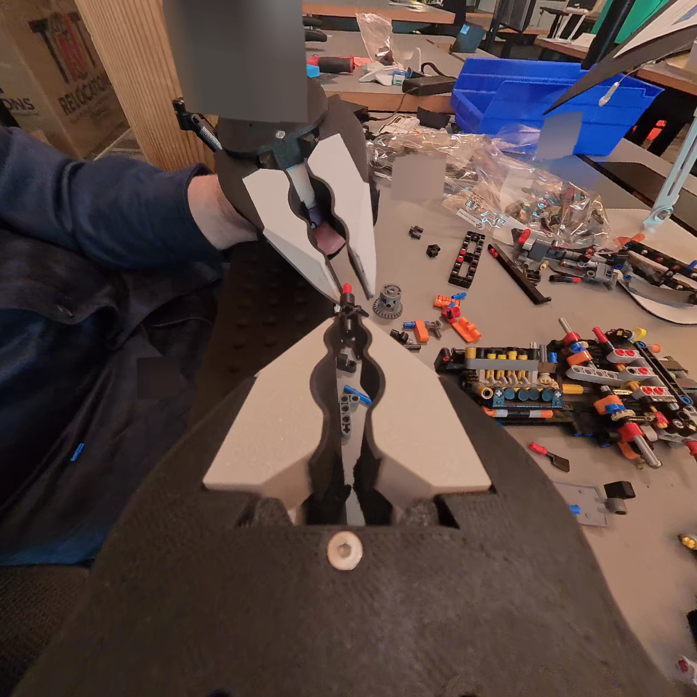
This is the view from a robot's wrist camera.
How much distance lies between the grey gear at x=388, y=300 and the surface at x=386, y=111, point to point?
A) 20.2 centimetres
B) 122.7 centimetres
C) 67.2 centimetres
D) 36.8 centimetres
C
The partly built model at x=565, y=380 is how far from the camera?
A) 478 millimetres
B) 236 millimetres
B
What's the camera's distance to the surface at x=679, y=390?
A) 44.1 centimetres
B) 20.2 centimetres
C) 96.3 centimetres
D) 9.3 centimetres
B
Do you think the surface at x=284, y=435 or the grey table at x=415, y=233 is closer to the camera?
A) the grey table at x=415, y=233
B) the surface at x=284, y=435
B
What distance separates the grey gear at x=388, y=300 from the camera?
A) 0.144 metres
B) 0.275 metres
B
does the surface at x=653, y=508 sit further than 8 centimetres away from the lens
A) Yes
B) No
A
